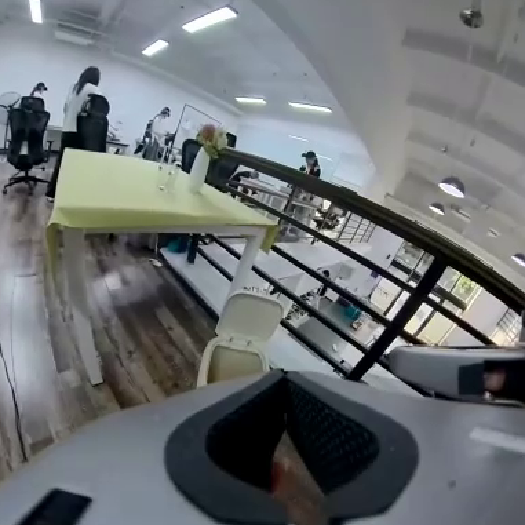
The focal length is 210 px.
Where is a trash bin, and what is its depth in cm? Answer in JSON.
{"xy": [237, 338], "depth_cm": 71.3}
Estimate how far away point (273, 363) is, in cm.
107.2
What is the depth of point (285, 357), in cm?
114.1
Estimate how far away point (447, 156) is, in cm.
365.0
